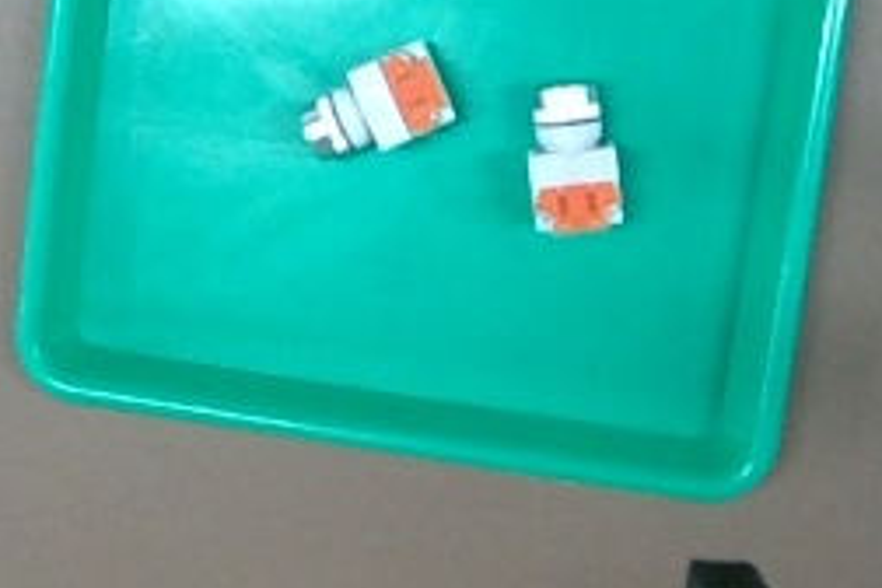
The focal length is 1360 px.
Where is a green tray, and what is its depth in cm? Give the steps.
Location: (232, 278)
Edges: (39, 106), (812, 214)
Size in the image = √((812 − 39)² + (214 − 106)²) = 781 px
Real size ≈ 33.6 cm
Depth = focal length × real size ÷ size in the image = 1360 × 33.6 ÷ 781 = 58.5 cm
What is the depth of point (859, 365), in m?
0.595
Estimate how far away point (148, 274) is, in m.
0.624
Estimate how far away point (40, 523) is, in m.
0.638
